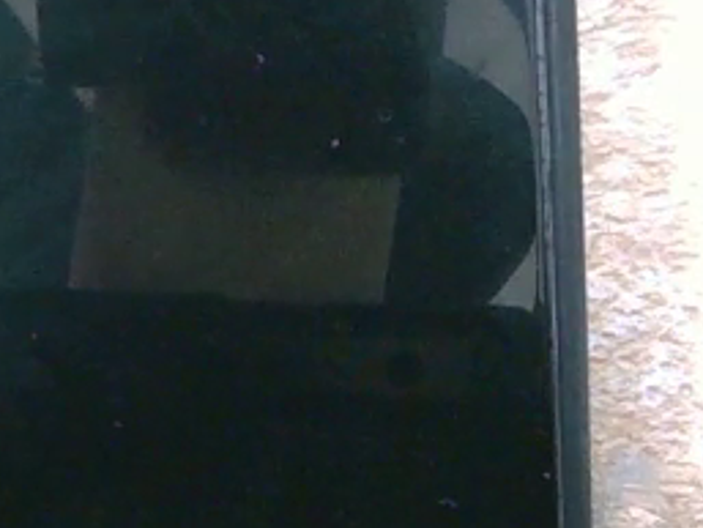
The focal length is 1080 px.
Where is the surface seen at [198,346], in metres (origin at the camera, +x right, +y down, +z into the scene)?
(-0.012, 0.006, 0.081)

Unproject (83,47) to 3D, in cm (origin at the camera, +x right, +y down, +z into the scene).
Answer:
(-1.9, -1.5, 7.5)

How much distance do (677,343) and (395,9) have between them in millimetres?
39

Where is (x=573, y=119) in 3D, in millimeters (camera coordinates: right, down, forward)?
(16, -11, 81)

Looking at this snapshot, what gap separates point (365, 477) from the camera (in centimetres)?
8.5

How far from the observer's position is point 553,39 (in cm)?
7.9

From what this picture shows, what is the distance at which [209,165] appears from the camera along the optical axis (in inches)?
3.05

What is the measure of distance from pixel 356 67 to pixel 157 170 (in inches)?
0.63

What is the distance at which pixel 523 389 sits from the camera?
0.085 m

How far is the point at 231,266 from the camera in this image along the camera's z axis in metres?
0.080

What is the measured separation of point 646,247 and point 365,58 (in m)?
0.031

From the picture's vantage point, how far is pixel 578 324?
85 mm

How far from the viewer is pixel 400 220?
3.16 inches

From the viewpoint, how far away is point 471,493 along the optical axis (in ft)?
0.283

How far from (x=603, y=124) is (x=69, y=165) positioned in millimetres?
43

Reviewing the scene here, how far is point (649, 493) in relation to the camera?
98mm

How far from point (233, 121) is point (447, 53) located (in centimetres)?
1.6
